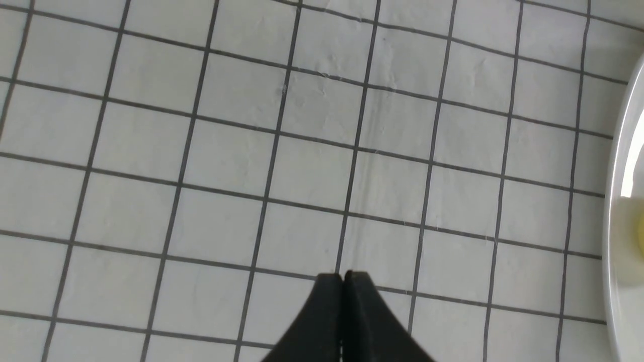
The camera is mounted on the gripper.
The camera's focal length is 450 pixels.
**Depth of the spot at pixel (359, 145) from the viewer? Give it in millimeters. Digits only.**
273

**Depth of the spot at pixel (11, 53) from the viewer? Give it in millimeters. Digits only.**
247

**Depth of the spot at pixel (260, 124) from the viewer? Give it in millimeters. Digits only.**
264

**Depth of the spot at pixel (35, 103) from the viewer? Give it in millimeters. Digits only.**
246

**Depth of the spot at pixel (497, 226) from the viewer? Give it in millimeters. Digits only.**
282

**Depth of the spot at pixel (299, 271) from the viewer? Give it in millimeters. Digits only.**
261

